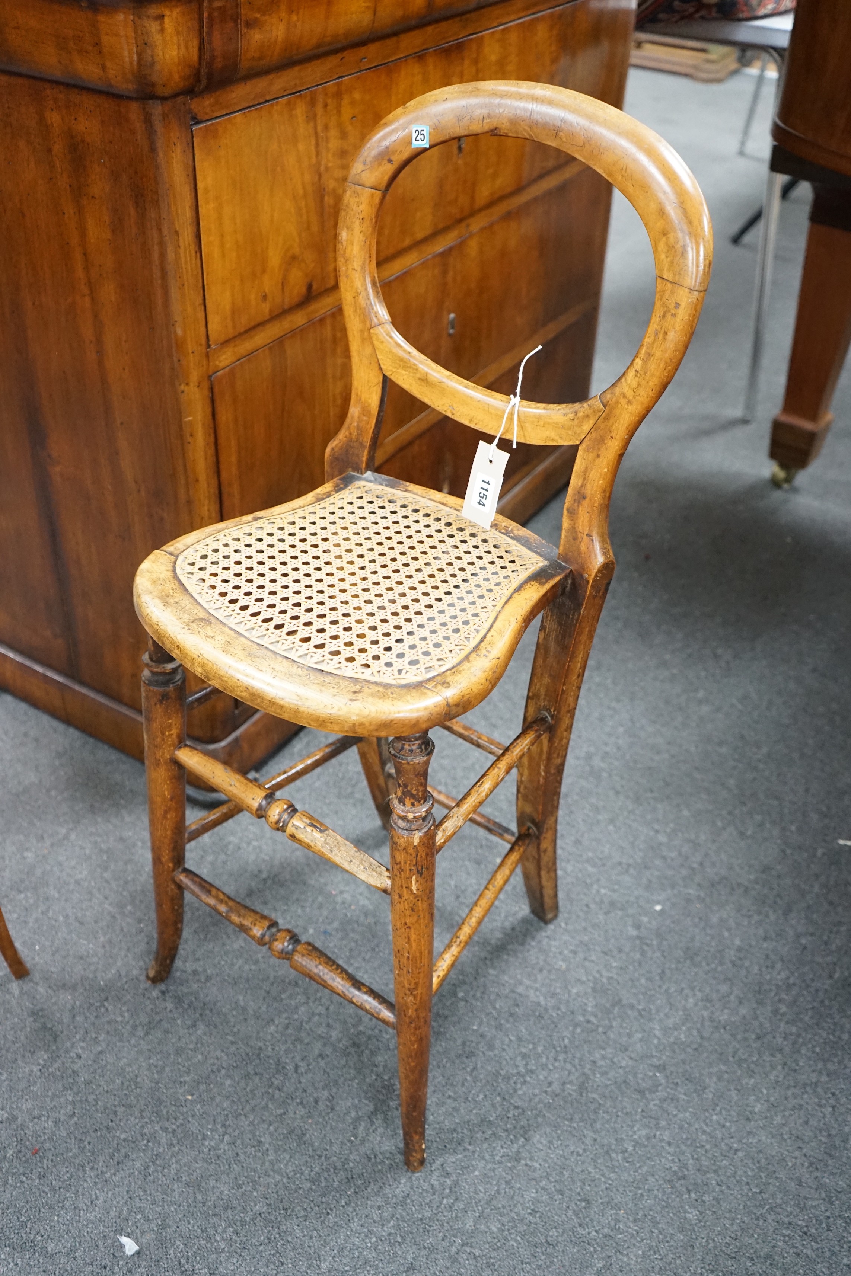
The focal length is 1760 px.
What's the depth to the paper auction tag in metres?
1.30 m
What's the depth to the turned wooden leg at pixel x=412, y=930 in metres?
1.23 m
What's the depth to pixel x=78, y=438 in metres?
1.51 m
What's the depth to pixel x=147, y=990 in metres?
1.49 m
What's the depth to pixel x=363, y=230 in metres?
1.28 m
